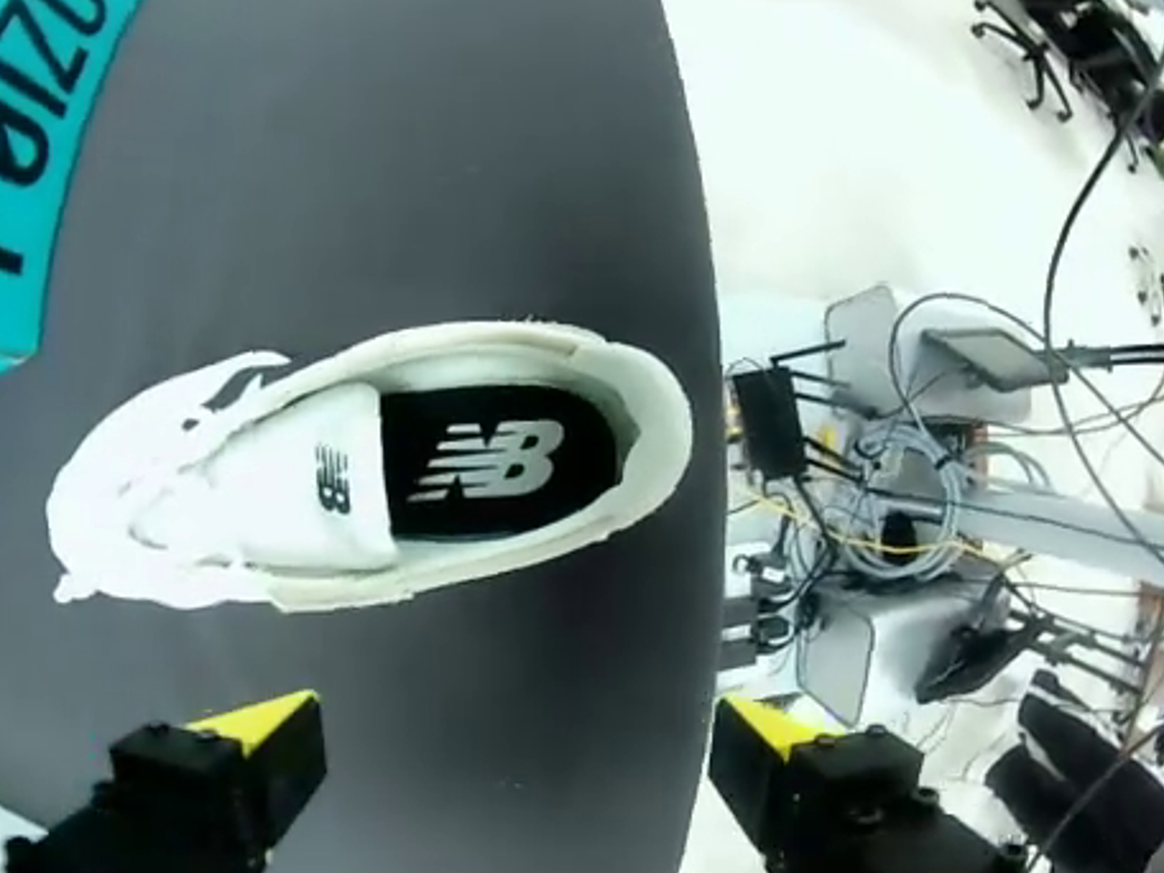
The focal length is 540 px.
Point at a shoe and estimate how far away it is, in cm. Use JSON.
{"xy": [414, 463], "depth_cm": 19.9}
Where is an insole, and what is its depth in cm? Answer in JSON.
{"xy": [483, 463], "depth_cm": 20.0}
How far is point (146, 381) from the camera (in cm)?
23.7
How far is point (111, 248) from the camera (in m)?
0.23
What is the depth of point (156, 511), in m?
0.17
